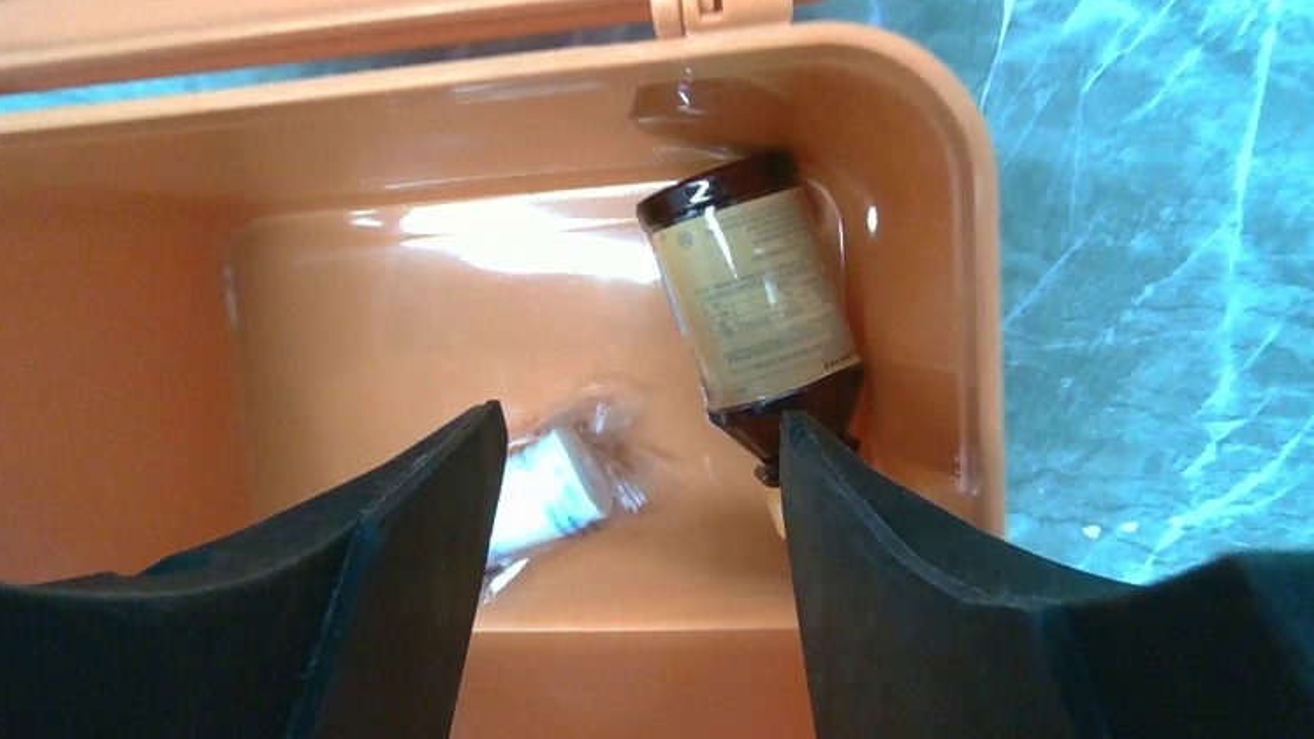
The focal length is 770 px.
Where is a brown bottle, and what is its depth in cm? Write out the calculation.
Pixel: (727, 224)
Opposite edges: (692, 345), (838, 293)
Apparent size = sqrt((838 - 692)^2 + (345 - 293)^2) = 155 px
Real size: about 3.9 cm
Depth = focal length * real size / apparent size = 770 * 3.9 / 155 = 19.4 cm
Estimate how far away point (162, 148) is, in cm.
14.5
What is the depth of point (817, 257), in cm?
19.4
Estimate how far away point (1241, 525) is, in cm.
22.4
